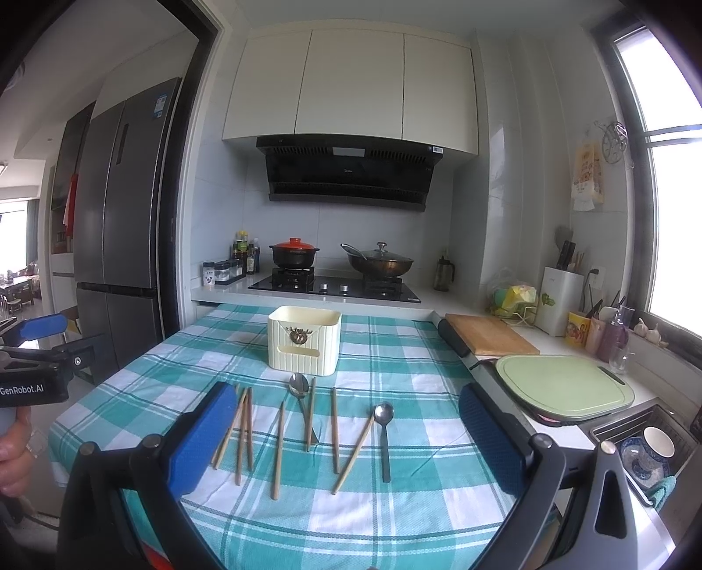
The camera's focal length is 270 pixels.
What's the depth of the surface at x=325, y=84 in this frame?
39.0 inches
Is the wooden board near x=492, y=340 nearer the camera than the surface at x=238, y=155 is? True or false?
true
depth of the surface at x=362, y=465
14.0 inches
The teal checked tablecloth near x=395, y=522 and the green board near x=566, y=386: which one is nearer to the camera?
the teal checked tablecloth
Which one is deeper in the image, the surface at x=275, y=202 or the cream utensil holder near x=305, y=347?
the surface at x=275, y=202
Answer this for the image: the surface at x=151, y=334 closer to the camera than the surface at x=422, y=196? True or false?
true
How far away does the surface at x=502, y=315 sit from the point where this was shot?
37.4 inches
